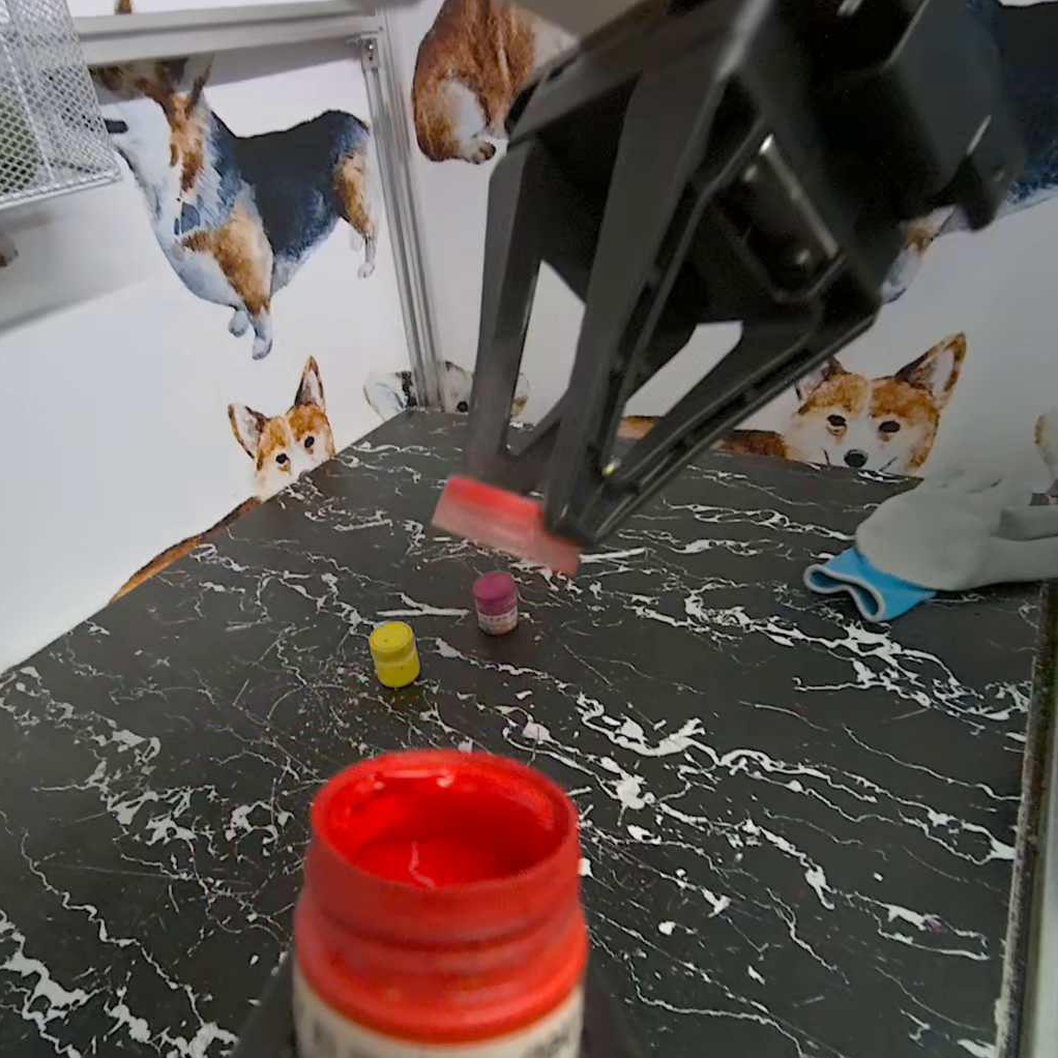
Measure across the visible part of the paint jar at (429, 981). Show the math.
True span ≈ 2.9 cm
Endpoints: (294, 981), (582, 981)
Span in pixels = 582 - 294 = 288 px
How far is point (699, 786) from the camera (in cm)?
41.3
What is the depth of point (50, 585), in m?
0.664
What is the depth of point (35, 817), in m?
0.468
